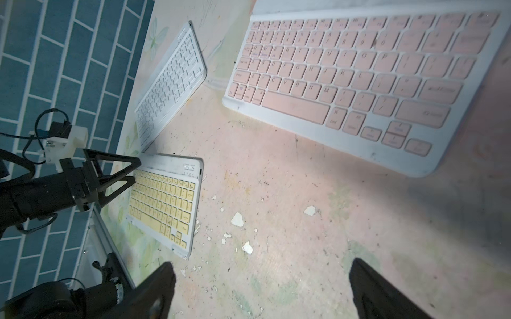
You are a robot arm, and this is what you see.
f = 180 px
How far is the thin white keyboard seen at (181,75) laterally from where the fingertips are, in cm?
My estimate is 16 cm left.
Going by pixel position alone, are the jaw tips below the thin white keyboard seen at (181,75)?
Yes.
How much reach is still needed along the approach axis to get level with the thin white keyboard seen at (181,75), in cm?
Close to 33 cm.
